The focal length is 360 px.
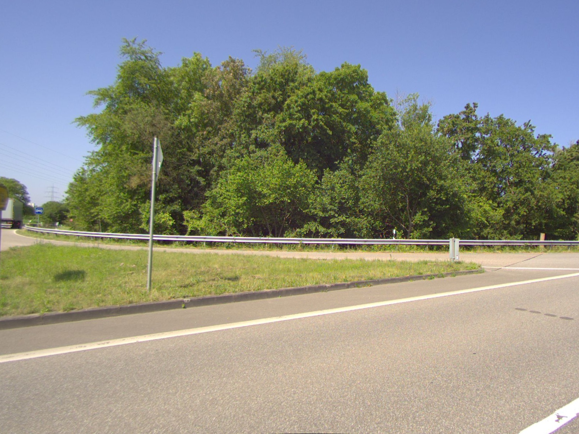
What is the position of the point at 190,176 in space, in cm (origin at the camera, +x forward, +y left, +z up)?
(3782, 1019, 404)

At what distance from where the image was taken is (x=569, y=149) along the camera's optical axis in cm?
4480

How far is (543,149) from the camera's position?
4231cm

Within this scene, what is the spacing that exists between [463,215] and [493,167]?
2094 cm

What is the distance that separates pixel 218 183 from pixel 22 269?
24254 mm

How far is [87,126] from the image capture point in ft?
109

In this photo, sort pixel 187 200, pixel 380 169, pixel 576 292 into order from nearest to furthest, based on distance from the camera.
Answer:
pixel 576 292
pixel 380 169
pixel 187 200

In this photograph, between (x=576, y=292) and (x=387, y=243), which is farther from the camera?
(x=387, y=243)

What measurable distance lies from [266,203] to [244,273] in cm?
2236

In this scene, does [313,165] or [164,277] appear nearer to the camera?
[164,277]

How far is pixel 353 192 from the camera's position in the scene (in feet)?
105

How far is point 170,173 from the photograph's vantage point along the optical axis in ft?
110

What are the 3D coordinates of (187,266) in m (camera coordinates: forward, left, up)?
(9.89, 2.75, -1.28)

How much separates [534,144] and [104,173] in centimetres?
4531

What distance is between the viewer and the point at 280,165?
2591 centimetres

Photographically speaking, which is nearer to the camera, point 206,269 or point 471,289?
point 471,289

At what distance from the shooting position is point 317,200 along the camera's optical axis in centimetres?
2750

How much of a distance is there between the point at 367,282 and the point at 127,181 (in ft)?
97.0

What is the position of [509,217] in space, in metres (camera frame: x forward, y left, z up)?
(38.74, -24.93, -0.03)

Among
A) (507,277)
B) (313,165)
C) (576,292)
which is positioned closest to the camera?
(576,292)

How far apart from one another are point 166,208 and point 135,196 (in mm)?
2885

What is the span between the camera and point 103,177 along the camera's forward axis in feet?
104

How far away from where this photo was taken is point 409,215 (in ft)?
90.5
